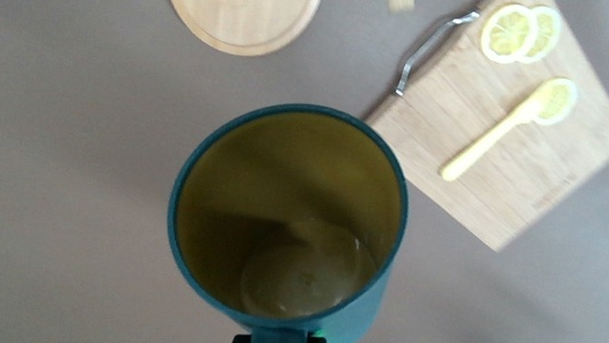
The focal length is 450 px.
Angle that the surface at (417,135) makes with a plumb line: 89°
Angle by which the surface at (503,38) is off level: 3°
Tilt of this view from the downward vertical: 35°
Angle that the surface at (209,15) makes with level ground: 2°
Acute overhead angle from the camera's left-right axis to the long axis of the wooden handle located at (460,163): 45°
